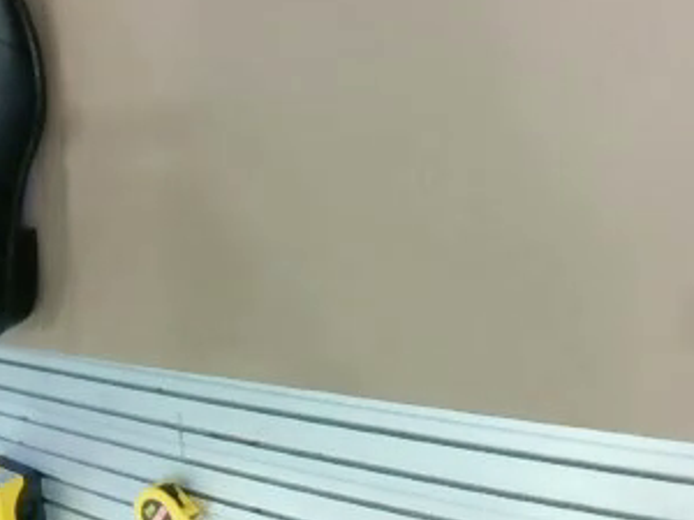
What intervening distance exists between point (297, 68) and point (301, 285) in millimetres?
113

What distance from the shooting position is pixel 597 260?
0.354m

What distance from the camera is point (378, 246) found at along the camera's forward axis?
1.348 ft

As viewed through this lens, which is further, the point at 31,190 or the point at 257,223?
the point at 31,190

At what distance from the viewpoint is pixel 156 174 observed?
0.480m

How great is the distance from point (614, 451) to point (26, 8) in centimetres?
47.5

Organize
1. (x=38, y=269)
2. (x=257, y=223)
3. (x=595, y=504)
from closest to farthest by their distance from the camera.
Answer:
(x=257, y=223) → (x=595, y=504) → (x=38, y=269)

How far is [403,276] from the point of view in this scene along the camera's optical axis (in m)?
0.407

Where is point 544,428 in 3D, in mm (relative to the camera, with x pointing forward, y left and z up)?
(524, -129, -107)

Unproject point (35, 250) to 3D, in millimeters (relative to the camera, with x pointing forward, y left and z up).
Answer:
(546, 211, 8)

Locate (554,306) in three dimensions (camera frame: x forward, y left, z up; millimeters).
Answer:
(369, -93, -20)

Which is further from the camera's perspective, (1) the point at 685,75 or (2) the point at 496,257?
(2) the point at 496,257

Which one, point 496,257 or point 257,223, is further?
point 257,223

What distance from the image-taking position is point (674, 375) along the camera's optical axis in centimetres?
34.4

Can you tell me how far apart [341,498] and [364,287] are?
26.1cm

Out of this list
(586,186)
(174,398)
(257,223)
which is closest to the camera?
(586,186)

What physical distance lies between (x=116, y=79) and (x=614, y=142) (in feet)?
0.959

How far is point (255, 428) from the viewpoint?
2.151 ft

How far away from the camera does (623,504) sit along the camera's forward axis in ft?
1.640

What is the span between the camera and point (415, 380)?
411 millimetres

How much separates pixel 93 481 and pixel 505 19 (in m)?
0.618

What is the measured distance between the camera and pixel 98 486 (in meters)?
0.776

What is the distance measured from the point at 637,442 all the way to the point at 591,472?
38 millimetres
